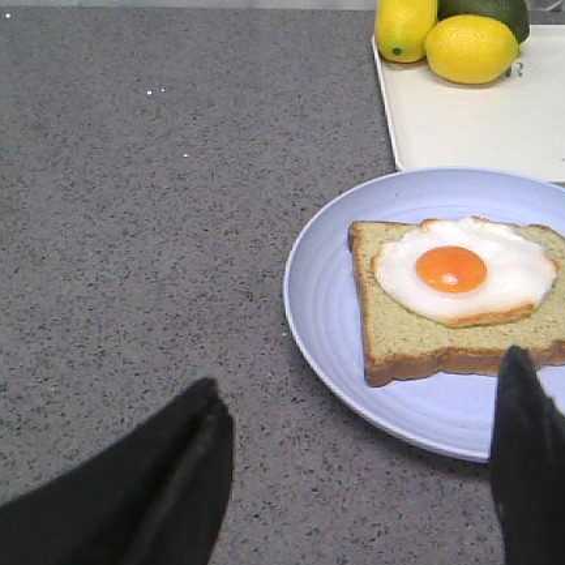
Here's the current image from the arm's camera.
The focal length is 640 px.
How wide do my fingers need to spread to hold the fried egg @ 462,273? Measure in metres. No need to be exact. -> about 0.11 m
